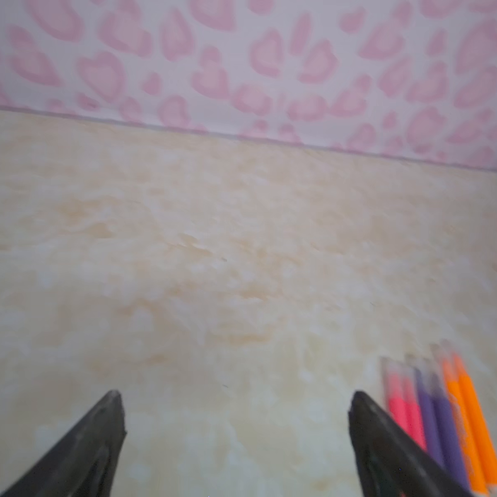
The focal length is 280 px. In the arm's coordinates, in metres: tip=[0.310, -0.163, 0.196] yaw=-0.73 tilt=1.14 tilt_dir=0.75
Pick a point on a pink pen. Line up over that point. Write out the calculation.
Pink pen: pixel (410, 390)
Where the gripper would land: (188, 455)
Offset right in the image ≈ 0.235 m
Offset up in the image ≈ 0.053 m
Image right, in the arm's axes = (cos(yaw), sin(yaw)) = (cos(-0.73), sin(-0.73)) = (0.745, -0.667)
Image up, in the arm's axes = (-sin(yaw), cos(yaw)) = (0.667, 0.745)
Move = offset right * image right + offset up * image up = 0.235 * (0.745, -0.667) + 0.053 * (0.667, 0.745) = (0.210, -0.117) m
Target = tip + move = (0.310, -0.163) + (0.210, -0.117) = (0.520, -0.280) m
Distance to move = sqrt(0.210^2 + (-0.117)^2) = 0.240 m
Lined up already (within 0.02 m)? 0.240 >= 0.02, so no
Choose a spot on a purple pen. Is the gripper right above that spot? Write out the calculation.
Purple pen: pixel (446, 425)
Where the gripper would land: (188, 455)
Offset right in the image ≈ 0.256 m
Offset up in the image ≈ 0.021 m
Image right, in the arm's axes = (cos(yaw), sin(yaw)) = (cos(-0.73), sin(-0.73)) = (0.745, -0.667)
Image up, in the arm's axes = (-sin(yaw), cos(yaw)) = (0.667, 0.745)
Move = offset right * image right + offset up * image up = 0.256 * (0.745, -0.667) + 0.021 * (0.667, 0.745) = (0.205, -0.155) m
Target = tip + move = (0.310, -0.163) + (0.205, -0.155) = (0.515, -0.318) m
Distance to move = sqrt(0.205^2 + (-0.155)^2) = 0.257 m
Lined up (within 0.02 m)? 0.257 >= 0.02, so no
